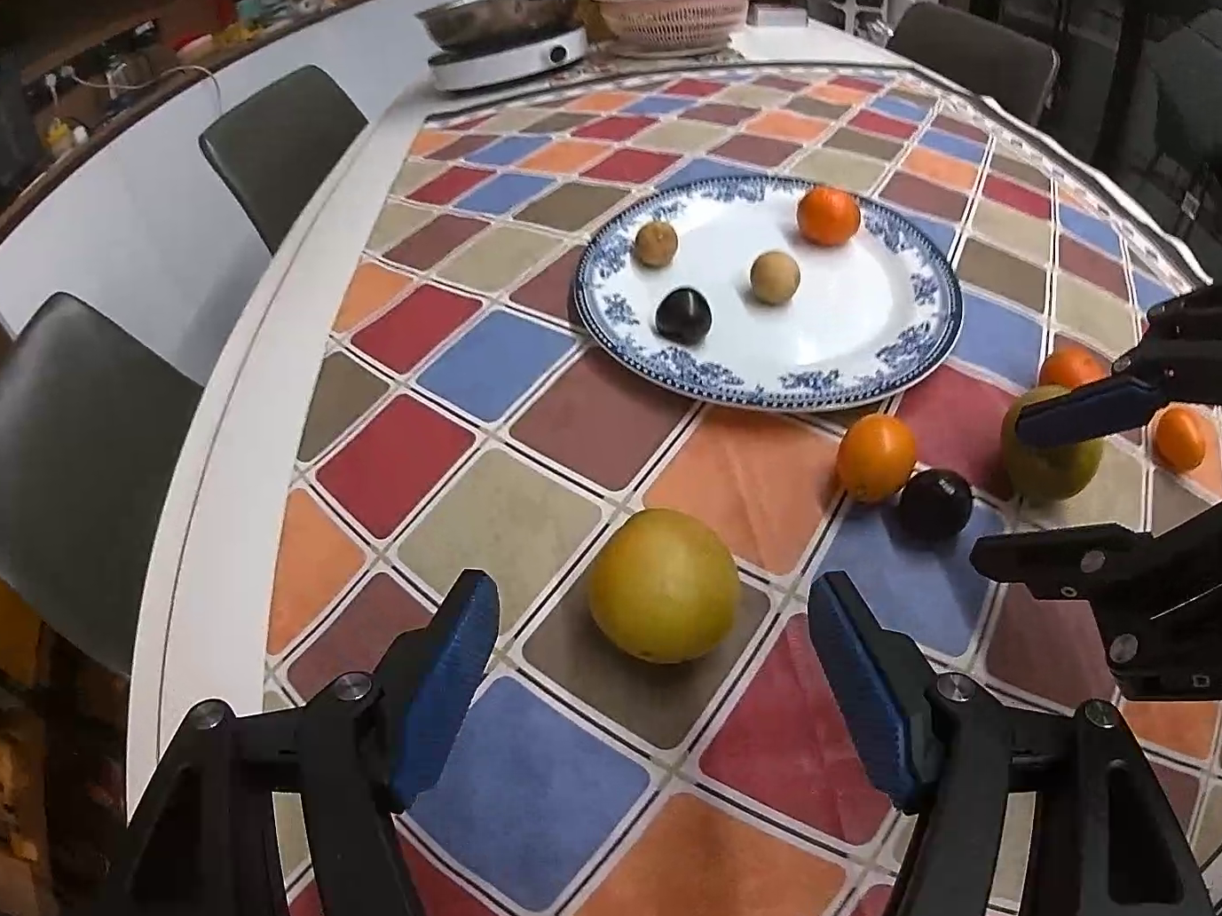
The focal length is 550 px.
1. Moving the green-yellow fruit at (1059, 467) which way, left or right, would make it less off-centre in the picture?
Left.
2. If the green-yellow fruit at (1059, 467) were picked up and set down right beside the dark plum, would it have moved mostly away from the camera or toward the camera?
Away from the camera.
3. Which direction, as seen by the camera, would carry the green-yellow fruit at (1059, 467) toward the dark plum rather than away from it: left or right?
Left.
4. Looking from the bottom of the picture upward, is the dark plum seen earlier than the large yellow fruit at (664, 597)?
No.
